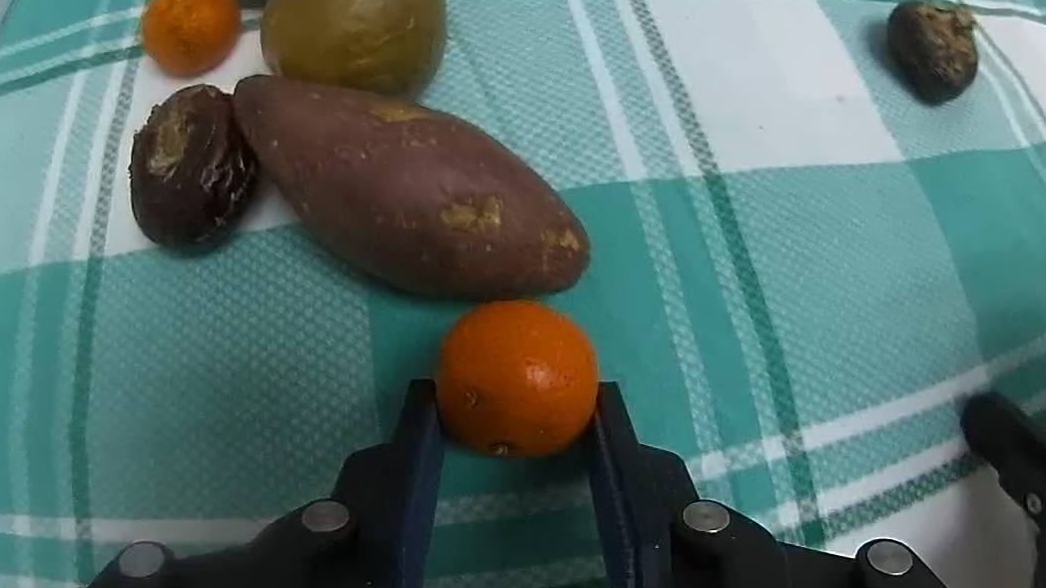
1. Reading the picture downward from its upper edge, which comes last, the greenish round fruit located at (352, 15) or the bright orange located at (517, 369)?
the bright orange
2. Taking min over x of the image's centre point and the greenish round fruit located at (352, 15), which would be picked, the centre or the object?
the object
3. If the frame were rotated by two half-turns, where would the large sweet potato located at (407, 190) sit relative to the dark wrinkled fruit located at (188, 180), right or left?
right
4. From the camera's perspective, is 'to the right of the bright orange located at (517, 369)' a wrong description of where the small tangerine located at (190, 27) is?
yes
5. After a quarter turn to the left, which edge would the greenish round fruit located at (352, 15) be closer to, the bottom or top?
bottom
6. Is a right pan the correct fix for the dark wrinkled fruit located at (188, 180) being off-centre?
no
